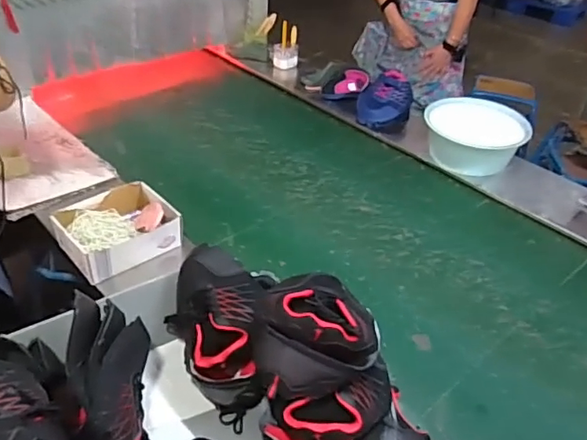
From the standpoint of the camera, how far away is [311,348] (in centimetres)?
77.3

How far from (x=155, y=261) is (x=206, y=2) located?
1.327m

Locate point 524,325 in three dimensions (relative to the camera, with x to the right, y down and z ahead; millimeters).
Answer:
(526, 240, 1195)

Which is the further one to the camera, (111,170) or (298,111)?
(298,111)

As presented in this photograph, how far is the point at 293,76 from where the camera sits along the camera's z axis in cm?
225.9

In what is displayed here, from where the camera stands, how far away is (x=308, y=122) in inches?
75.56

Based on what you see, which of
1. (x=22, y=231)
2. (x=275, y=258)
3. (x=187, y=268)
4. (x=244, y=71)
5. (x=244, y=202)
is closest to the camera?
(x=187, y=268)

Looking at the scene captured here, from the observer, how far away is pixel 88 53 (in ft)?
6.149

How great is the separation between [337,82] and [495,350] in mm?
1254

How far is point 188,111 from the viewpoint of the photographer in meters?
1.918

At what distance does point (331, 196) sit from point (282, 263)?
1.163 feet

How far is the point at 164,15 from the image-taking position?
2035 mm

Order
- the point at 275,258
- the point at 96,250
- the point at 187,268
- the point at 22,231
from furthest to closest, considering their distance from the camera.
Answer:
the point at 22,231 > the point at 275,258 > the point at 96,250 > the point at 187,268

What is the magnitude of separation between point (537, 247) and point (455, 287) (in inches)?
14.90

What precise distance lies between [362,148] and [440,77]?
30.45 inches

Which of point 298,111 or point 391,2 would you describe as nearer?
point 298,111

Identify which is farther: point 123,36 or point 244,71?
point 244,71

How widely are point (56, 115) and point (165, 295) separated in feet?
5.210

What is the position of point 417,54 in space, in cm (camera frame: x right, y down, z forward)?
(56.0, -74.4, 236.3)

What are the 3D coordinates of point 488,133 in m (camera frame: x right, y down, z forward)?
(0.606, -0.269, 1.631)

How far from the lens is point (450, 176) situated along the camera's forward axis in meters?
1.657

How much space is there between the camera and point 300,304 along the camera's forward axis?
0.781m

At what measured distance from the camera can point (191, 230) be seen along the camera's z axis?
135.9 centimetres
